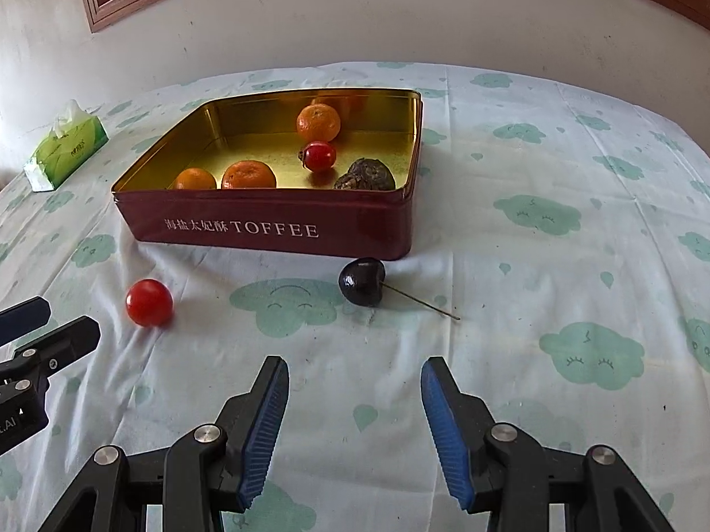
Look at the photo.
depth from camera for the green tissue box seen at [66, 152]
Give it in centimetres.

I'd say 37.4 cm.

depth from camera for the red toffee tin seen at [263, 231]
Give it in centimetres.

I'd say 22.6 cm.

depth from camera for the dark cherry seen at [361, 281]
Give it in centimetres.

I'd say 19.1 cm.

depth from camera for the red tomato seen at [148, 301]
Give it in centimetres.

I'd say 18.8 cm.

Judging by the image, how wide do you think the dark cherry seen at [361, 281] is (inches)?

Just about 1.0 in.

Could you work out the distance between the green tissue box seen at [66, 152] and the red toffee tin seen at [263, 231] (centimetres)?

43.0 cm or so.

